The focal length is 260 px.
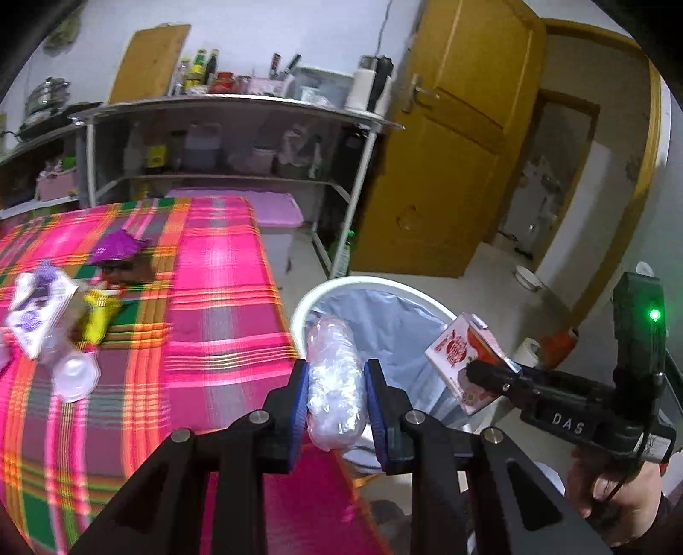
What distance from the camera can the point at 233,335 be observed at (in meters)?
0.20

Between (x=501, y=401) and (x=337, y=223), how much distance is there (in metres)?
1.05

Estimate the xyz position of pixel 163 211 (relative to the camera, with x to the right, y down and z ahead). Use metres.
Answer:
(-0.281, -0.139, 0.335)

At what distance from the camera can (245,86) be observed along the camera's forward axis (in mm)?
780

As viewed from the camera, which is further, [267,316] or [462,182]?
[462,182]

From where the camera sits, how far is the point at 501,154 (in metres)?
1.05

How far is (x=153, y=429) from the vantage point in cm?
11.8

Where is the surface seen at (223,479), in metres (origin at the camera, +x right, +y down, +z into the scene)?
(-0.028, 0.044, 0.048)

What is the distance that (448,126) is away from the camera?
908 mm

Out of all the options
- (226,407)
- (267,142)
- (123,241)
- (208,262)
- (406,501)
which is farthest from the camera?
(267,142)

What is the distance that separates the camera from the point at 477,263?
1.94m

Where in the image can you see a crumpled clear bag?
(335,376)

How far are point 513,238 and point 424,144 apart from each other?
2500mm

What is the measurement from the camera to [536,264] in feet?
6.56

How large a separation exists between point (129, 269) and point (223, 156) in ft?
3.21

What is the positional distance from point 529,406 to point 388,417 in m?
0.10

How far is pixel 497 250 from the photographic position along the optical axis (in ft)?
8.19

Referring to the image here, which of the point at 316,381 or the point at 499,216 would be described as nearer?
the point at 316,381
